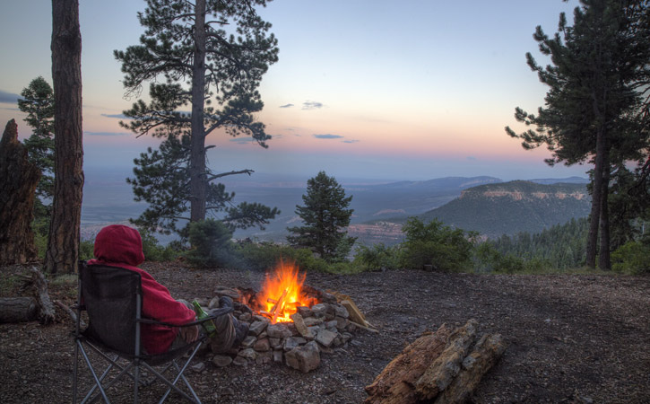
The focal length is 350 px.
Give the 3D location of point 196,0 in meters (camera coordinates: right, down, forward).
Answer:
(-3.89, -6.11, 10.66)

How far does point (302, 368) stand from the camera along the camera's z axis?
345 centimetres

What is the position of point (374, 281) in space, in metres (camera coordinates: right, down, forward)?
(0.98, 1.58, 6.97)

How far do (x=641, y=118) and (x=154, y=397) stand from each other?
12.9m

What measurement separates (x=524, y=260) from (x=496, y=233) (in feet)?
136

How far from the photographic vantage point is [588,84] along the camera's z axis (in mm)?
9938

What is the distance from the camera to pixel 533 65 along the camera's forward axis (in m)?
10.9

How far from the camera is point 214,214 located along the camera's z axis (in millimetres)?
12477

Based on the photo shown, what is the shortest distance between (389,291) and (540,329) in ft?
7.94

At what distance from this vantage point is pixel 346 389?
3.19 m

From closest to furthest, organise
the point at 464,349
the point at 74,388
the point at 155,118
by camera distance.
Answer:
the point at 74,388 → the point at 464,349 → the point at 155,118

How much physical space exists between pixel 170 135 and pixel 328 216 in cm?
641

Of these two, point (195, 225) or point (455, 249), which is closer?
point (195, 225)

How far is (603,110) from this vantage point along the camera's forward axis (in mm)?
9852

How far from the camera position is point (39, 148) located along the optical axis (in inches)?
477

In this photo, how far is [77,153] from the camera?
19.7 feet

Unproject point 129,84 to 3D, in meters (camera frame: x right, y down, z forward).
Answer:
(-5.69, -3.41, 10.23)

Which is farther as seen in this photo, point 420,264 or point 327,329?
point 420,264

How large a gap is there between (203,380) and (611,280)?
8.04 metres

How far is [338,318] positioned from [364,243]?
4988 mm

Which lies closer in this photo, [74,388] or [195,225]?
[74,388]

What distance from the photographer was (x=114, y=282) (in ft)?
7.66

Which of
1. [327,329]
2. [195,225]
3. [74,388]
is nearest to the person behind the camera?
[74,388]
